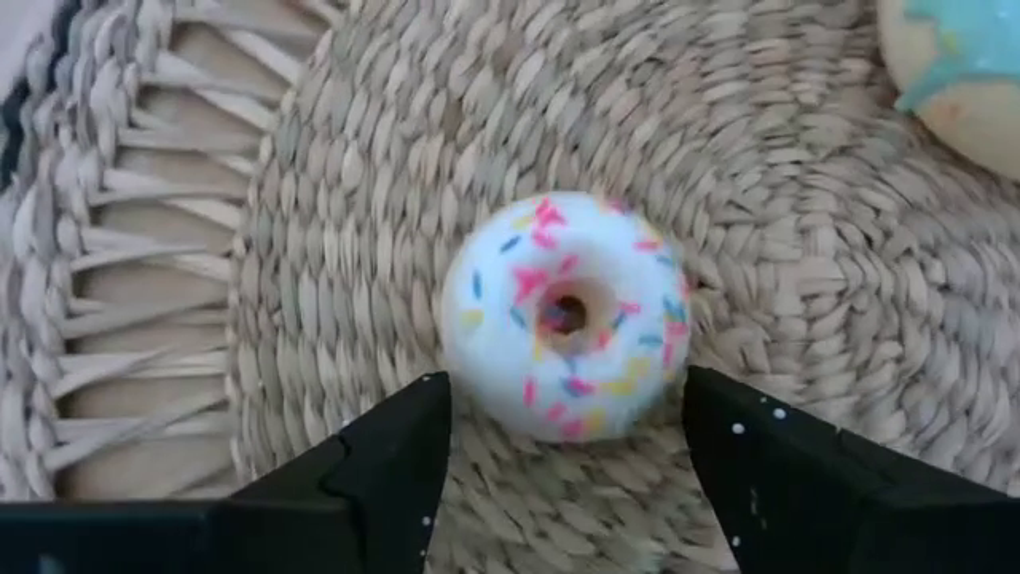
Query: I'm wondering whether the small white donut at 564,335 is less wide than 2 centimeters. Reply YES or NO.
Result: NO
